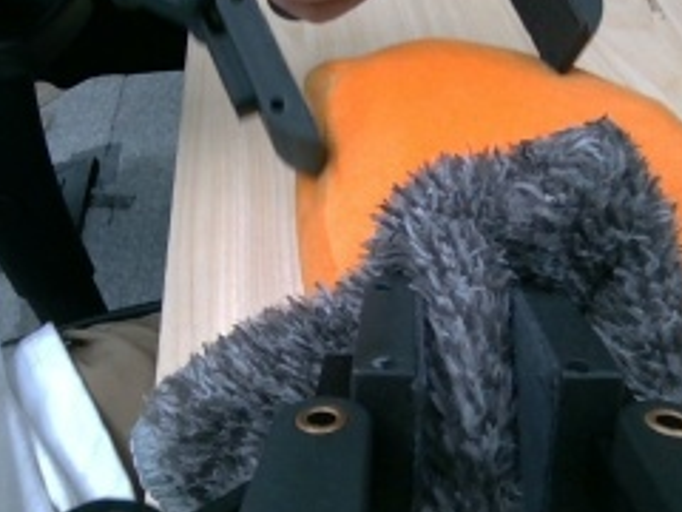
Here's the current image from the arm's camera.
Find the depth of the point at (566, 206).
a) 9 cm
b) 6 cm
a)

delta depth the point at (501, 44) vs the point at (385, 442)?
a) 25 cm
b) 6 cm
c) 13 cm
a)

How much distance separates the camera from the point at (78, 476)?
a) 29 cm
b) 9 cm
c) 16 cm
a)

